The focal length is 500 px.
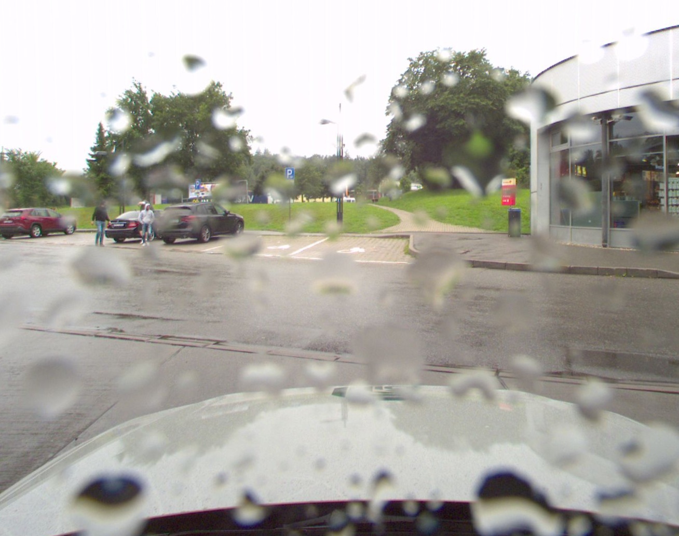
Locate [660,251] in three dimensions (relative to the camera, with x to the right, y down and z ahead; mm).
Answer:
(7969, -394, 12125)

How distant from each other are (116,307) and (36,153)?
85872mm

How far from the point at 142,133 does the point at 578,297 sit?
2202 inches

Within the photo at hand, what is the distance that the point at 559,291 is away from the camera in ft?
26.4

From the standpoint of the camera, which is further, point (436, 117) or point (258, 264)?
point (436, 117)

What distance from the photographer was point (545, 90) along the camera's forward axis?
1495 centimetres

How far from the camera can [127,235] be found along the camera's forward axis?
21985mm

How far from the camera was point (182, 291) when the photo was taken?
895 cm

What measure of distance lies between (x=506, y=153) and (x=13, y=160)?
66.8 m

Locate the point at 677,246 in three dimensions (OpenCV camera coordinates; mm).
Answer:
(8329, -516, 12009)

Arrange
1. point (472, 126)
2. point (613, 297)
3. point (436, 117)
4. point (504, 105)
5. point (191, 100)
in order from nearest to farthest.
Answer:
1. point (613, 297)
2. point (504, 105)
3. point (472, 126)
4. point (436, 117)
5. point (191, 100)

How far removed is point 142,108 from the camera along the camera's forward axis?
5175 centimetres

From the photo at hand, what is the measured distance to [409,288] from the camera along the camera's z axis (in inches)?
333

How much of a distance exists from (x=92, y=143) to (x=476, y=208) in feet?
123

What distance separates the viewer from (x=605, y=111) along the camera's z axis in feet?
42.2

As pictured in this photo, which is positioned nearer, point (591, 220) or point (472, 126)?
point (591, 220)

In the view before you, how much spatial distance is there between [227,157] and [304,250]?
4116 centimetres

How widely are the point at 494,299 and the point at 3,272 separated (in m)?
10.8

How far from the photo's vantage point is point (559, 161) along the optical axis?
16081 millimetres

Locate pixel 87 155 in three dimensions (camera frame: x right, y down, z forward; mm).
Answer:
(-23402, -10419, 47302)

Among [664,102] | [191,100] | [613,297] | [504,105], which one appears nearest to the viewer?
[613,297]

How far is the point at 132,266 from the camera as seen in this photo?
72.4 feet

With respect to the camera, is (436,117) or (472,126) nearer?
(472,126)
